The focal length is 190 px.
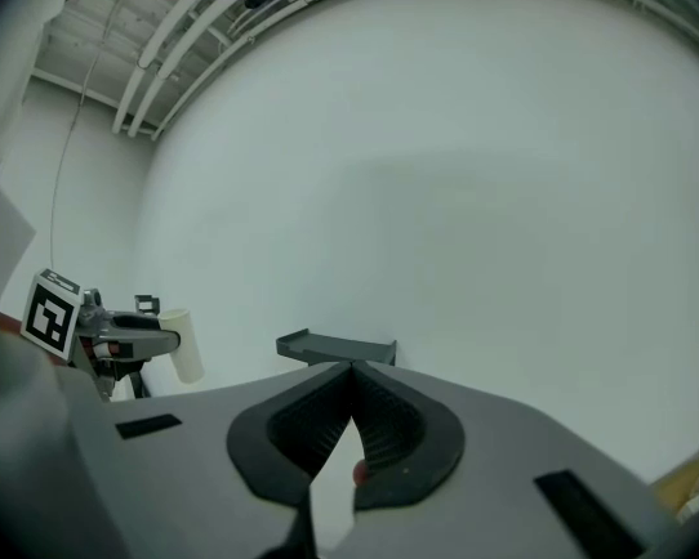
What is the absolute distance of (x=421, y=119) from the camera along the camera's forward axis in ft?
0.861

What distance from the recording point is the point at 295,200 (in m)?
0.370

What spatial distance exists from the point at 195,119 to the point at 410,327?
136.0 cm

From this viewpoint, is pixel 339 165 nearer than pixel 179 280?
Yes

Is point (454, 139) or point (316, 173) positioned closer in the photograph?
point (454, 139)

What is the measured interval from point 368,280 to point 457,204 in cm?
18.2

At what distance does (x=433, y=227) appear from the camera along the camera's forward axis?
0.270m

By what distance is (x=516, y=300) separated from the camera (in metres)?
0.227

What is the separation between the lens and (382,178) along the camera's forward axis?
0.973ft

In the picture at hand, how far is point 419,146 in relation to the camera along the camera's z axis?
268 mm

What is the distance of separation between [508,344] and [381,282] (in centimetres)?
21.6

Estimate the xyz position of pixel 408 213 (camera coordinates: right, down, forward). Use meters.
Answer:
(0.091, -0.102, 0.284)

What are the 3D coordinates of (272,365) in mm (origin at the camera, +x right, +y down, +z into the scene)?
(-175, 198, 419)

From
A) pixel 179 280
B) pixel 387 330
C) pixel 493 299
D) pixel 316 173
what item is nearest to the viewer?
pixel 493 299

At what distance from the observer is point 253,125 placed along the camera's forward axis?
0.450 metres

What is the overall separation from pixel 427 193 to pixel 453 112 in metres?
0.164

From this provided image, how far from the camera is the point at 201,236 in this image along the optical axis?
0.545m

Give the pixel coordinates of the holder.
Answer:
(337,348)
